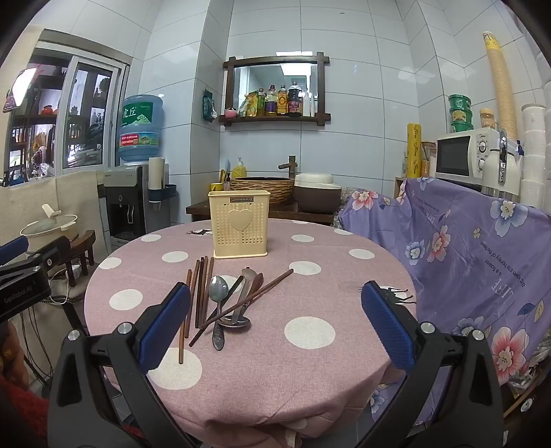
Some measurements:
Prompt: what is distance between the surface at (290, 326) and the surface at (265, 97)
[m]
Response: 1.41 metres

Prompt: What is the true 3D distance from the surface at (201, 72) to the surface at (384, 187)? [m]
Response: 1.46 metres

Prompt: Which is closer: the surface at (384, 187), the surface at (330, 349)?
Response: The surface at (330, 349)

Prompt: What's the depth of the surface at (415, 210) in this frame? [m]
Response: 0.98 metres

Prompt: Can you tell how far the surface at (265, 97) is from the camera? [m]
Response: 1.26 metres

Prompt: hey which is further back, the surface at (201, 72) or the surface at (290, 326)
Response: The surface at (201, 72)

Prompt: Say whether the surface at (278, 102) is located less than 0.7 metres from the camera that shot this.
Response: No

